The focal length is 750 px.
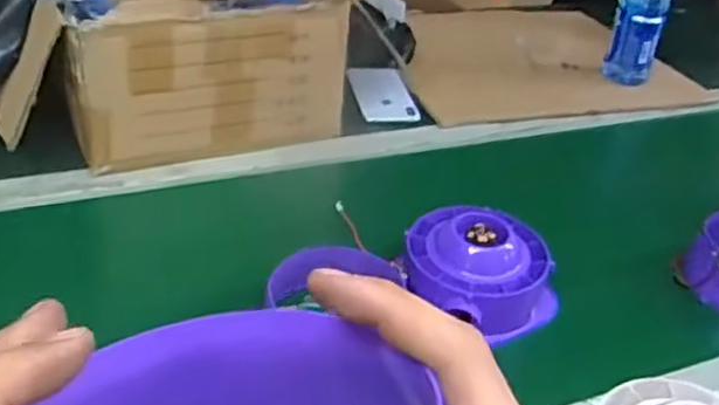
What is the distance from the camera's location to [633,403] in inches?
20.98

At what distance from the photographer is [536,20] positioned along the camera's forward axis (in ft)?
3.771

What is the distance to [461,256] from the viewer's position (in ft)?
2.190

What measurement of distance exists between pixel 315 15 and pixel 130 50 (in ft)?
0.634

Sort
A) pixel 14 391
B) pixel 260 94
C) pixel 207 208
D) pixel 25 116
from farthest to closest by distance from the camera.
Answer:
pixel 207 208, pixel 260 94, pixel 25 116, pixel 14 391

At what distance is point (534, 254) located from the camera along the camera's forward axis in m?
0.681

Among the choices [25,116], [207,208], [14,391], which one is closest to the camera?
[14,391]

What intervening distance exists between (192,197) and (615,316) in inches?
37.41

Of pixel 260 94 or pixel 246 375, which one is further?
pixel 260 94

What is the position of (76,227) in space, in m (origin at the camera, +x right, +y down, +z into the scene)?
(-0.313, 0.025, 0.858)

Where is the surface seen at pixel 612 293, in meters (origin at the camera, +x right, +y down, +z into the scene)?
(0.505, 0.177, 1.500)

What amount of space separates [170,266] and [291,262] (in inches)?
13.25

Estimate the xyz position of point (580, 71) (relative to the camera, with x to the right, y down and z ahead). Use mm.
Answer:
(341, -202, 1133)

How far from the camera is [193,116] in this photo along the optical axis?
2.621ft

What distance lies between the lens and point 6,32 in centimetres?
75.8

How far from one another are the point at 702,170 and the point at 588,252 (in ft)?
0.869

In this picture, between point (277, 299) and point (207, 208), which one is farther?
point (207, 208)

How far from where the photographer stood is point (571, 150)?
1438 millimetres

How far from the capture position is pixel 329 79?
85.2 centimetres

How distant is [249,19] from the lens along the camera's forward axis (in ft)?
2.504

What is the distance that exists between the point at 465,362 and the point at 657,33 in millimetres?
983

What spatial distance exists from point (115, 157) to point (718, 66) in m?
1.386

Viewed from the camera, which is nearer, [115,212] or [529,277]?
[529,277]
